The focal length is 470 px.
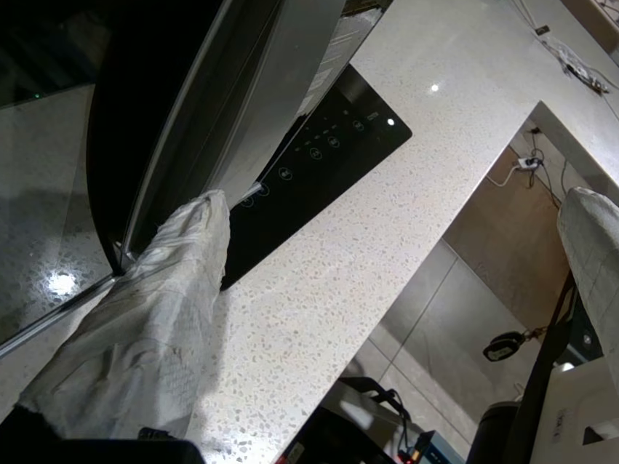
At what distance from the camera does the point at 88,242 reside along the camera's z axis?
29.5 centimetres

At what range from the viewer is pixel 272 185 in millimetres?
386

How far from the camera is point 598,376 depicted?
465mm

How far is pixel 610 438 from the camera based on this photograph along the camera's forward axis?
1.286ft

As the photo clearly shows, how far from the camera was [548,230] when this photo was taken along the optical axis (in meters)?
2.154
